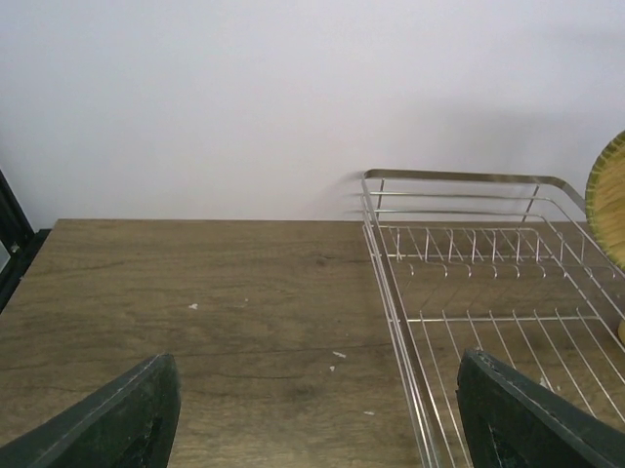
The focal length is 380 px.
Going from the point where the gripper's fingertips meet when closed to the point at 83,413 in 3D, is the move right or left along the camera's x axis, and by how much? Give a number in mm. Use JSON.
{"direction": "left", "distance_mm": 39}

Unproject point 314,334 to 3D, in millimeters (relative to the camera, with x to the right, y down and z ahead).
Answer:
(-2, 115, 450)

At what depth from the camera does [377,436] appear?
37.1cm

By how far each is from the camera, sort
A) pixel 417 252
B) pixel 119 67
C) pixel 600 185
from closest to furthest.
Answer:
pixel 119 67
pixel 600 185
pixel 417 252

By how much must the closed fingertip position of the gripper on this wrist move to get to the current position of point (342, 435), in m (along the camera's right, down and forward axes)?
(0.024, 0.158, 0.274)

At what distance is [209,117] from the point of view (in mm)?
469

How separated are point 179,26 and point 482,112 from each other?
15.05 inches

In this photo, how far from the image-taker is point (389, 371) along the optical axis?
0.423 meters

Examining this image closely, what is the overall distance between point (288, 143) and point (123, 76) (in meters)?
0.205

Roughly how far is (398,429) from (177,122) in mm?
428

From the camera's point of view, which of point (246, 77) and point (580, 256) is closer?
point (246, 77)

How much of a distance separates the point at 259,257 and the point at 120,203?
0.216 metres

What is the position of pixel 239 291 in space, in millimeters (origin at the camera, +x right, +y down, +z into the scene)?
(-98, 68, 487)

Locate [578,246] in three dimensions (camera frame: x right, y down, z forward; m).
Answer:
(0.431, 0.015, 0.623)

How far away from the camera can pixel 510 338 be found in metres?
0.472

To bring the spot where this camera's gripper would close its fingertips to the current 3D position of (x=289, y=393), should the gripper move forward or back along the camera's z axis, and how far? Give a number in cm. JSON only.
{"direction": "forward", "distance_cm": 29.9}

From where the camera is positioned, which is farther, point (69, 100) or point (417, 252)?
point (417, 252)

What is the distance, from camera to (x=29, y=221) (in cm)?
55.1

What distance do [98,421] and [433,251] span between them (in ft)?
1.826

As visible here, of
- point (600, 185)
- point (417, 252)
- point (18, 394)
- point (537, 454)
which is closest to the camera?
point (537, 454)

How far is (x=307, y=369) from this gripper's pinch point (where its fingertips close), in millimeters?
340

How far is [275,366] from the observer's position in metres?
0.415

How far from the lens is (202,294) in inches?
18.79

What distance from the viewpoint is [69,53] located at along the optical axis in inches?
15.81

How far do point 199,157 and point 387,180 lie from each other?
261mm

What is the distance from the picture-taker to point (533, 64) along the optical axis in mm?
463

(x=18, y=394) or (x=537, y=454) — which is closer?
(x=537, y=454)
